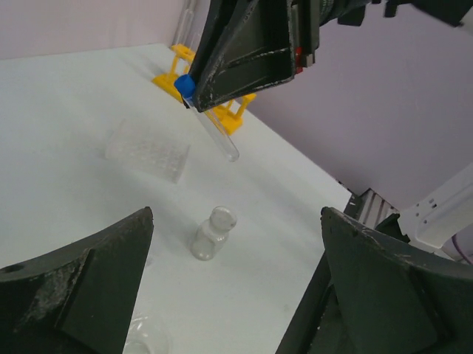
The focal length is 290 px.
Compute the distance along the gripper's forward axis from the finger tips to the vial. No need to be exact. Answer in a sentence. Projected onto the approach axis, the distance from the fingertips to the vial comes to 12cm.
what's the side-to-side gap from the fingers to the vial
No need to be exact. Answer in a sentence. Measured sideways from the fingers, the position of the vial is 4cm left.
